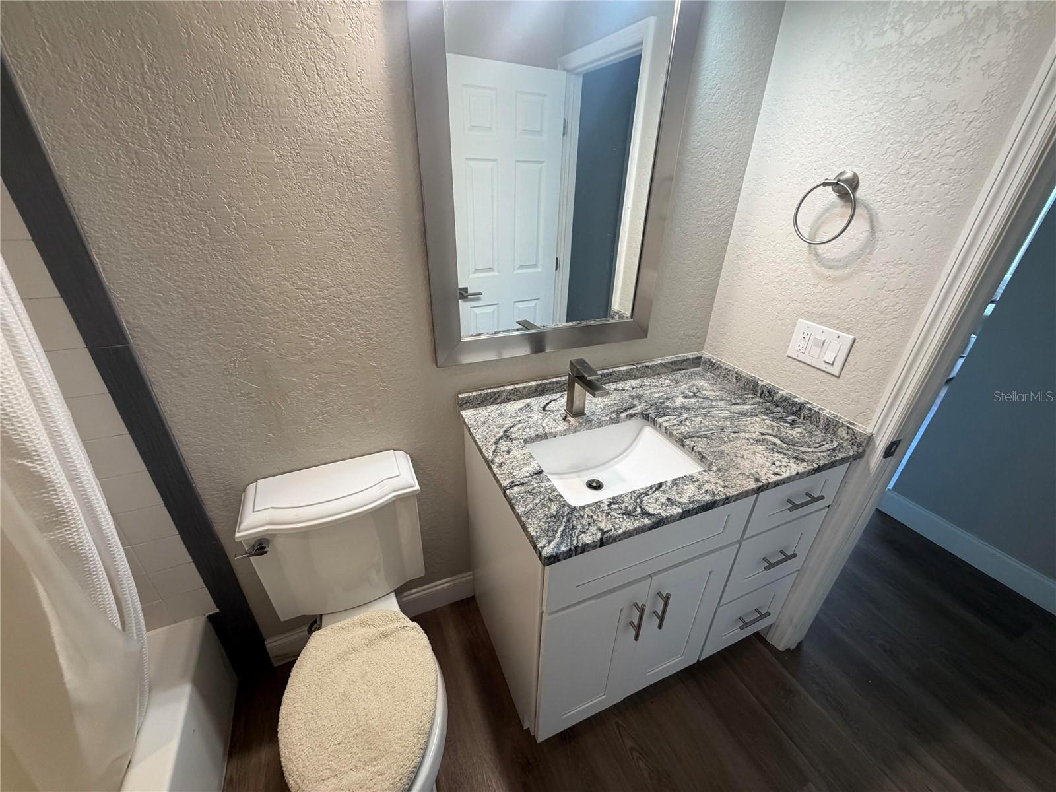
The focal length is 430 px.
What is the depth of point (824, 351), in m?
1.26
